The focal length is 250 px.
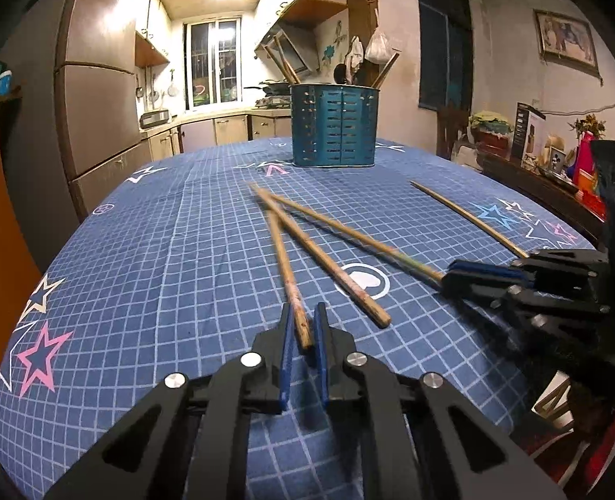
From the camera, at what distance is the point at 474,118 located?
4.965ft

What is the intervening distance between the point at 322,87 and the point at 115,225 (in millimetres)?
353

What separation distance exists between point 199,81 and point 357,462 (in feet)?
12.242

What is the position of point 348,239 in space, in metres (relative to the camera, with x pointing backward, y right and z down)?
(-0.203, 0.034, -0.009)

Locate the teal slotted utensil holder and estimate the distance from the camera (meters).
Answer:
[335, 126], 0.360 meters

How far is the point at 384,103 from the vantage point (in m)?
1.294

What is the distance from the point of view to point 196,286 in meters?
0.154

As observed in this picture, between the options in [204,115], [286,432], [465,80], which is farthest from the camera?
[204,115]

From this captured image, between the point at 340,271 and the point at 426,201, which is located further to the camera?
the point at 426,201

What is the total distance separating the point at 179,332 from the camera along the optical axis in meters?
0.121

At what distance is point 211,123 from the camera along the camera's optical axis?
8.122ft

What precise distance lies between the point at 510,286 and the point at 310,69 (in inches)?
92.65

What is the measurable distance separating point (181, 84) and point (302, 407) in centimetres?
361.5

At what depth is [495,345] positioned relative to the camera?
10.5 centimetres

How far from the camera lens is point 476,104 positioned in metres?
1.597

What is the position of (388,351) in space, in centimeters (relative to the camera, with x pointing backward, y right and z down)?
(-11.3, 4.1, 5.1)

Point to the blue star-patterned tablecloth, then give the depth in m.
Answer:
[151,270], 0.168 m

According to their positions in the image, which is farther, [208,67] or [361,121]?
[208,67]

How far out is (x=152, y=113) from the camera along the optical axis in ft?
7.027
